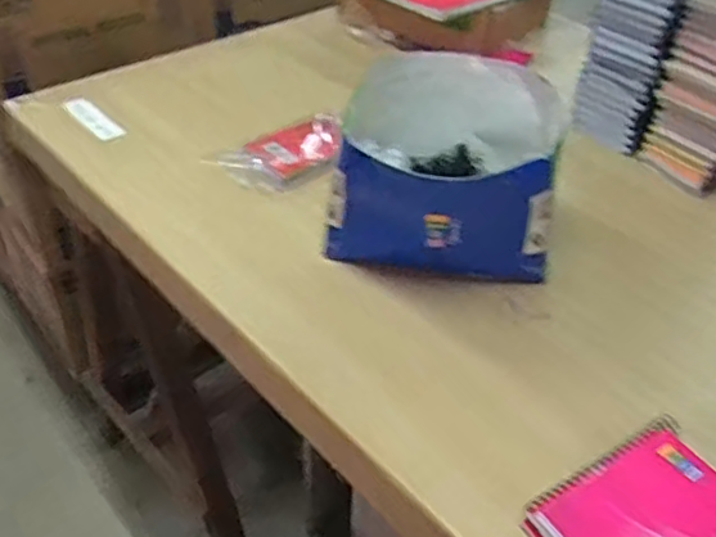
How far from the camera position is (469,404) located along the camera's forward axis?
59.8cm

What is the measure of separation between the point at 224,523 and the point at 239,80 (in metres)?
0.753

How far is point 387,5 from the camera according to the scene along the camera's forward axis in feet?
3.700

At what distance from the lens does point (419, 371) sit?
60.9 centimetres

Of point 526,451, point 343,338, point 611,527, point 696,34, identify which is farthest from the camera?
point 696,34

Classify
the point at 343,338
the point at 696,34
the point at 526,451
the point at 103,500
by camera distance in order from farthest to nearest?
the point at 103,500, the point at 696,34, the point at 343,338, the point at 526,451

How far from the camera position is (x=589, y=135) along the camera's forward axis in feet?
3.137

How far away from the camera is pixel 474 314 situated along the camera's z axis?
67.1 centimetres

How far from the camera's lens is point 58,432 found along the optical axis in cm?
173.4

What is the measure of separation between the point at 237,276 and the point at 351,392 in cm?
17.9

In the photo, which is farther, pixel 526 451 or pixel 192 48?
pixel 192 48

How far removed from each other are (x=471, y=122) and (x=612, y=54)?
212 mm

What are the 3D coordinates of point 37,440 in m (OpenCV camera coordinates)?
(-0.738, 0.396, 1.697)

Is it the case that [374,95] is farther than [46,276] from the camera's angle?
No

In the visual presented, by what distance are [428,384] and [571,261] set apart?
0.240 metres

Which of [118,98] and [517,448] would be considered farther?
[118,98]

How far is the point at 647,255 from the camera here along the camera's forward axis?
2.567 ft

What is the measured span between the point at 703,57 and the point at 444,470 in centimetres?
56.1

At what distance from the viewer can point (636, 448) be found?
536mm

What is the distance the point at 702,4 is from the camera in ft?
2.509

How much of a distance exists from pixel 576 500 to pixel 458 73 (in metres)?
0.475

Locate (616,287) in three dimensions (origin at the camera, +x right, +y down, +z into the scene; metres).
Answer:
(0.259, 0.019, 0.738)

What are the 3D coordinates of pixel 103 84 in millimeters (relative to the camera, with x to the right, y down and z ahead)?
(-370, -268, 1071)
